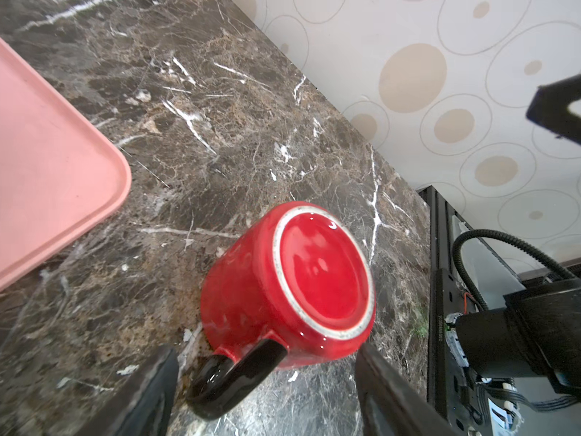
Prompt: depth from camera for point column 219, row 343
Response: Approx. 149mm.

Prompt: whether point column 297, row 115 is farther from the viewer than point column 105, row 383
Response: Yes.

Prompt: Estimate depth: point column 535, row 204.
Response: Approx. 497mm.

Prompt: How far from the camera would you say point column 444, row 144 is?
Response: Approx. 499mm.

Prompt: I need to know which is nearer the camera, point column 267, row 249 or point column 295, row 115.
Response: Point column 267, row 249.

